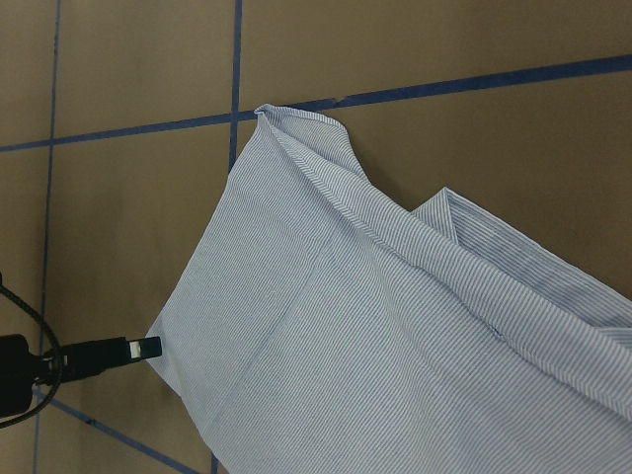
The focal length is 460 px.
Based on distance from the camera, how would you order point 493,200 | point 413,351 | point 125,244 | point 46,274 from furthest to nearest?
point 46,274, point 125,244, point 413,351, point 493,200

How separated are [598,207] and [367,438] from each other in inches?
9.65

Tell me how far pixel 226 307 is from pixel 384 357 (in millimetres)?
173

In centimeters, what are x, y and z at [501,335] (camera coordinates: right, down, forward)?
(13.1, 7.1, 32.5)

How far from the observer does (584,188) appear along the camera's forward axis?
0.303 m

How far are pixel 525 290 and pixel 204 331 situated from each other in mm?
312

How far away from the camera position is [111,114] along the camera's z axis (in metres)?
0.612

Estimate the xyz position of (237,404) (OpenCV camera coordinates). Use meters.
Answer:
(-0.078, 0.165, 0.446)

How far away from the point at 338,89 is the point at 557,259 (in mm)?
230

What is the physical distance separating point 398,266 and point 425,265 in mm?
23

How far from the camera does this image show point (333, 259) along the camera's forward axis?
1.295 ft

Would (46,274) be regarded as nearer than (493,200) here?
No

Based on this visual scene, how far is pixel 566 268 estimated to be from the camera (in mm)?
305

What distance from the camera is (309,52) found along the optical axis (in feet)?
1.410

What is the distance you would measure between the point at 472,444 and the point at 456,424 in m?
0.017

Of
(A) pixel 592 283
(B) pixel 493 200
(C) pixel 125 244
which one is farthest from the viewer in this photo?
(C) pixel 125 244

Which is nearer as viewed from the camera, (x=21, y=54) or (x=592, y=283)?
(x=592, y=283)

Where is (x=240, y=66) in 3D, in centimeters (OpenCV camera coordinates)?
(-8.1, -17.7, 48.0)

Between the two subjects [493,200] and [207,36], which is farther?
[207,36]

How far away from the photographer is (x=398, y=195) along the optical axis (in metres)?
0.377

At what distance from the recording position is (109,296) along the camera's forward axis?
602 millimetres

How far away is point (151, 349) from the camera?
489mm

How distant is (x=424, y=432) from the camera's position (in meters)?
0.350
